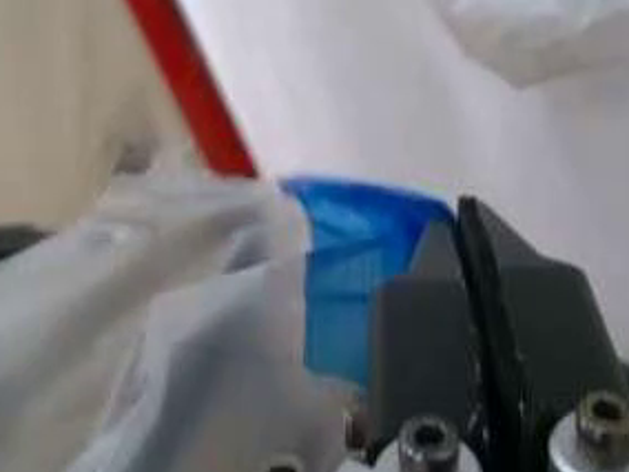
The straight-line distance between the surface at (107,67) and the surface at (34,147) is 275 mm.
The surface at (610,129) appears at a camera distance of 329 mm.
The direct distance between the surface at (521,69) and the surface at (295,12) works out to 302 mm.
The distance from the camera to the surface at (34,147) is 2208 mm.
